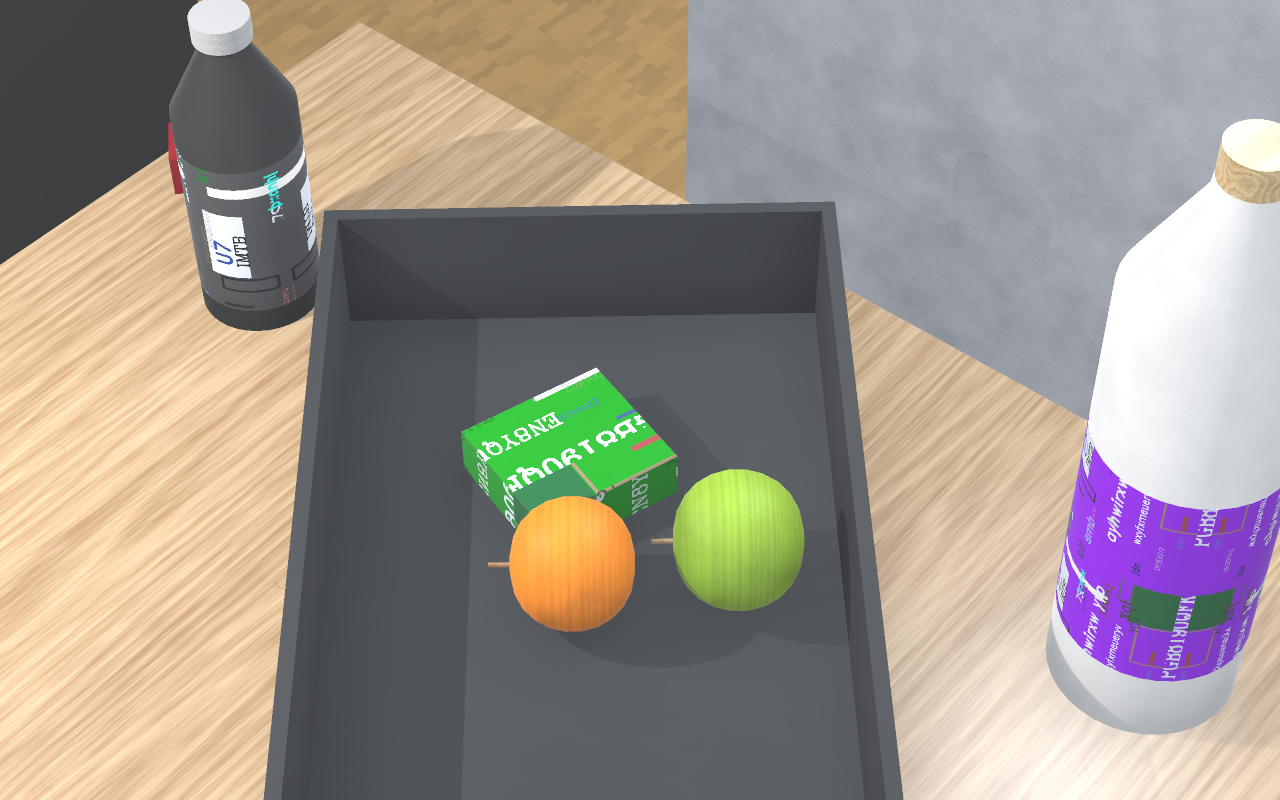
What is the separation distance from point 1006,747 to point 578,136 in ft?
4.566

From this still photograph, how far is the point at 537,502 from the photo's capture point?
1.152 m

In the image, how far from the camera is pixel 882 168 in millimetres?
1737

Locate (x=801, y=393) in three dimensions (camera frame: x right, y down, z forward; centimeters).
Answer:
(8.3, -0.3, 123.9)

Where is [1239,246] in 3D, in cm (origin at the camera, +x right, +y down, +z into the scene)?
(22.6, -5.8, 91.0)

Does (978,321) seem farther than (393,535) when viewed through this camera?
Yes

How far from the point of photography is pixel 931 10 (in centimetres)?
161.3

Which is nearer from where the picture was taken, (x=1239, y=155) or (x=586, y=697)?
(x=1239, y=155)

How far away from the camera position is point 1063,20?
154.0 cm

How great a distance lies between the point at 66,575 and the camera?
1.161m

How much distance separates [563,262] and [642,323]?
5.7 cm

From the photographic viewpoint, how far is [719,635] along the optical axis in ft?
3.709

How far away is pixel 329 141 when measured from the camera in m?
1.382

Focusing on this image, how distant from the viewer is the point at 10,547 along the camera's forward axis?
1.174 meters

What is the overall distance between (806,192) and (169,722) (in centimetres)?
84.1

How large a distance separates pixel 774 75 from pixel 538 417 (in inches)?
24.97

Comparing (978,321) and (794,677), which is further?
(978,321)
